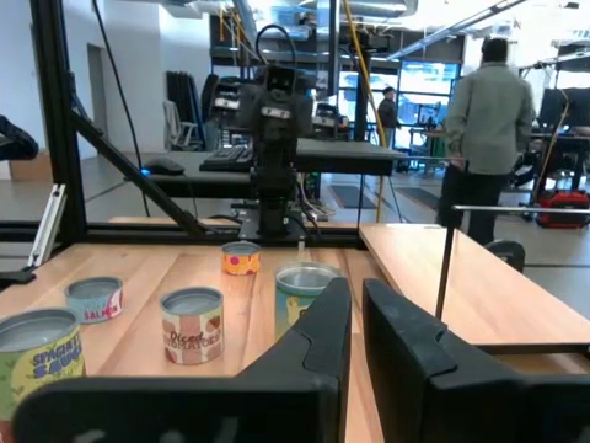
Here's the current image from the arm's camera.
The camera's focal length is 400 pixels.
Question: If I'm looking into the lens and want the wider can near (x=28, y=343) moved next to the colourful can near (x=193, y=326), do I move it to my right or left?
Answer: left

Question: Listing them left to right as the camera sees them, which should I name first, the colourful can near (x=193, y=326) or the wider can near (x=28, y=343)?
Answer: the wider can

